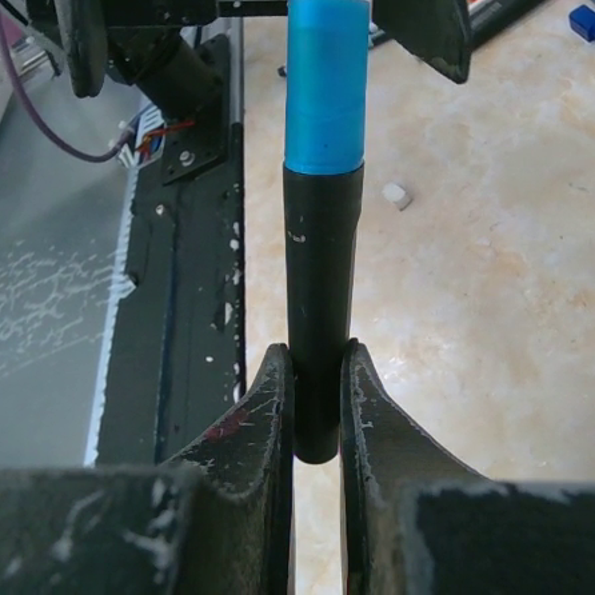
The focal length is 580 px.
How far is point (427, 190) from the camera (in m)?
0.383
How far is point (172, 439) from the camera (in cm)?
37.5
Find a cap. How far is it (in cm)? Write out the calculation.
Position in the image: (328, 20)
Opposite edges: (287, 84), (366, 86)
Apparent size = √((366 − 287)² + (86 − 84)²) = 79 px
True size ≈ 1.5 cm
Depth = focal length × true size / apparent size = 580 × 1.5 / 79 = 11.0 cm
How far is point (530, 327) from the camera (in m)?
0.303
